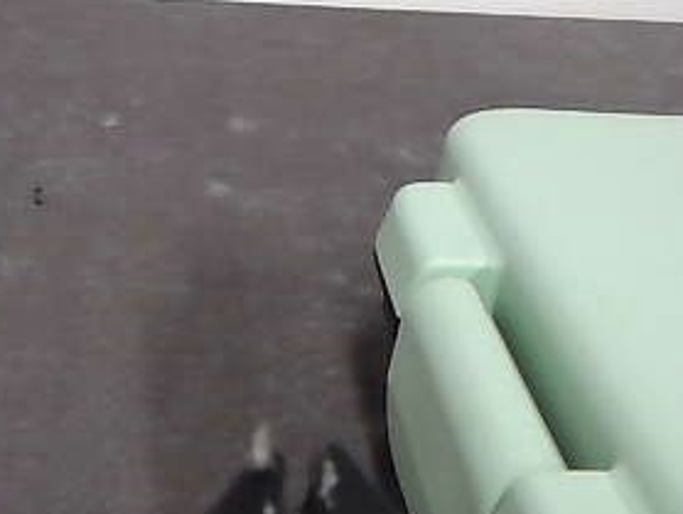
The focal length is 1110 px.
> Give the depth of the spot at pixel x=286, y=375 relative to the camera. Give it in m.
0.368 m
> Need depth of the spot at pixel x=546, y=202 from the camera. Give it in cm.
30.3 cm
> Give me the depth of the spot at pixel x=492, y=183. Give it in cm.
31.5 cm
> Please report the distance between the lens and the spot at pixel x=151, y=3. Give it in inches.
27.0 in
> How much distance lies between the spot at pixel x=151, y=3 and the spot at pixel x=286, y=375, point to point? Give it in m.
0.386 m
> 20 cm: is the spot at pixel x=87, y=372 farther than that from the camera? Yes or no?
yes
